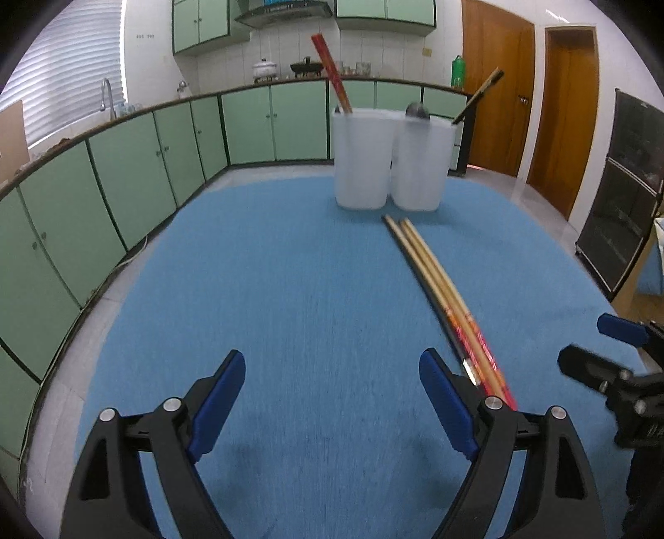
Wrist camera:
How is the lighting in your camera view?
The scene is brightly and fairly evenly lit, so the objects are easy to make out.
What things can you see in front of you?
I can see chopsticks, white containers, a blue table surface, green kitchen cabinets, wooden doors and black gripper jaws.
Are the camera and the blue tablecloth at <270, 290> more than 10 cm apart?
Yes.
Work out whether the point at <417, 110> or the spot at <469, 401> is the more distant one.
point at <417, 110>
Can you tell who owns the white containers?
No, I can't tell from a photo.
